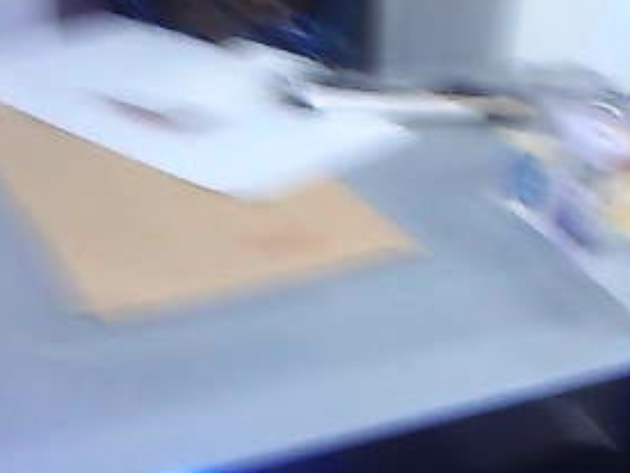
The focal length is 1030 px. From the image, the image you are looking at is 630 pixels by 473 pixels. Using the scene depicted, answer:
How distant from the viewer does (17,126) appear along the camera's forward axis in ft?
1.76

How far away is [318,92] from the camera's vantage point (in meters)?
0.60

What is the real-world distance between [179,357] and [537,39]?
1.753 ft

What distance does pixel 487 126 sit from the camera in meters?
0.59

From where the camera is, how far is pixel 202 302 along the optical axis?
41.4 cm

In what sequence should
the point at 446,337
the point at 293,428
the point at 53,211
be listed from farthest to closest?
the point at 53,211 > the point at 446,337 > the point at 293,428

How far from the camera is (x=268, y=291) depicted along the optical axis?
42.6 cm

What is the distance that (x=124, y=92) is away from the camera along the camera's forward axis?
1.919 ft

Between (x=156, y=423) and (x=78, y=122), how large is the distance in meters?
0.24

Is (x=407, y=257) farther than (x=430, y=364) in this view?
Yes

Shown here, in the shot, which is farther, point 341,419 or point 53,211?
point 53,211

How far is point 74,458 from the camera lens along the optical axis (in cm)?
33.8

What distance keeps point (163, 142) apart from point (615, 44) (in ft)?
1.58

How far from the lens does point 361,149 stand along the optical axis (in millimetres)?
549

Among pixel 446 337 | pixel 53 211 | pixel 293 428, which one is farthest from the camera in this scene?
pixel 53 211

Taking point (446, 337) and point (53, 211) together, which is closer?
point (446, 337)

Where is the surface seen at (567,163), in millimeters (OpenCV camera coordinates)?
(111, -32, 447)

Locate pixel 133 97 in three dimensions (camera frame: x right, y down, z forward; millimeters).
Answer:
(-95, -75, 579)

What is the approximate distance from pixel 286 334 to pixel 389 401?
0.05 m

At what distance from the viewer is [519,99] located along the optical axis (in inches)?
24.41

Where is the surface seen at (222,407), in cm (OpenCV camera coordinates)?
(-3.1, 5.8, 36.2)

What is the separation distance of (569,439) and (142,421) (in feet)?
0.61
